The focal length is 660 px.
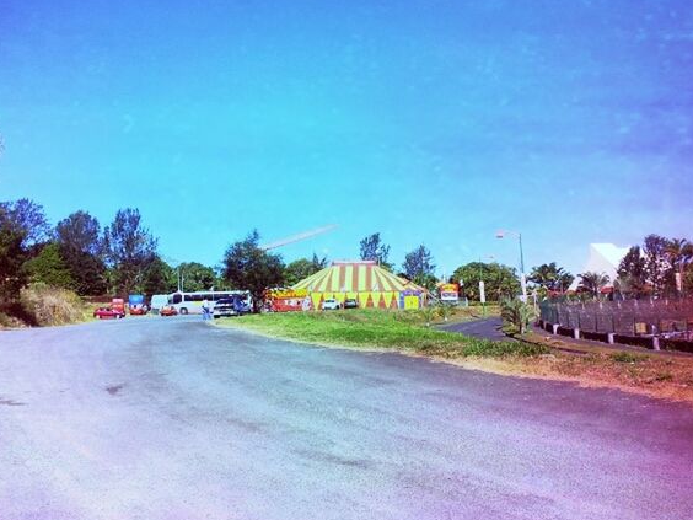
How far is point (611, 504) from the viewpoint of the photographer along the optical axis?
515cm

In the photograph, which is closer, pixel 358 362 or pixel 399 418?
pixel 399 418

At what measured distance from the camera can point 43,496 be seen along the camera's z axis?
560cm

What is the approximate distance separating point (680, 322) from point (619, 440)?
29137 millimetres

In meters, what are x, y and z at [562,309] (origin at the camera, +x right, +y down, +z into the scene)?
(13.01, 2.99, 40.76)

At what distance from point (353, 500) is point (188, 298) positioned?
6415 centimetres

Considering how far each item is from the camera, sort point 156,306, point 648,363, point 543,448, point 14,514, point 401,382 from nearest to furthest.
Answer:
point 14,514, point 543,448, point 401,382, point 648,363, point 156,306

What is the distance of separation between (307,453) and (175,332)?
18.5 meters

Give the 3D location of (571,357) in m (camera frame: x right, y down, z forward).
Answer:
(4.98, 2.16, 14.92)

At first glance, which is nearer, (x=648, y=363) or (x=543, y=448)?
(x=543, y=448)

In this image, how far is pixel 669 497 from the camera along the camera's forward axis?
5312mm

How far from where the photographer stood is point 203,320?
3896 cm

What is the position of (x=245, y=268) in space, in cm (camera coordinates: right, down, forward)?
(-775, 67, 5019)

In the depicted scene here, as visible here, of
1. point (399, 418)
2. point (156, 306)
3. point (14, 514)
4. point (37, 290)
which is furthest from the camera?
point (156, 306)

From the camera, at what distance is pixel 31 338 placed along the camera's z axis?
20.1 metres

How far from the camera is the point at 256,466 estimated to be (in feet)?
20.7

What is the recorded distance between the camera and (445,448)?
6906 mm

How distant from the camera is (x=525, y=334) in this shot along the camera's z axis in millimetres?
36809

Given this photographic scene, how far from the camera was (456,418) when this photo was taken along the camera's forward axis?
8.31m

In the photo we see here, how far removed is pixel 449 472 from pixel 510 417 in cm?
253

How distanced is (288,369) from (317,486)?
23.8 ft

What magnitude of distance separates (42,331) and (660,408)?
22835 mm
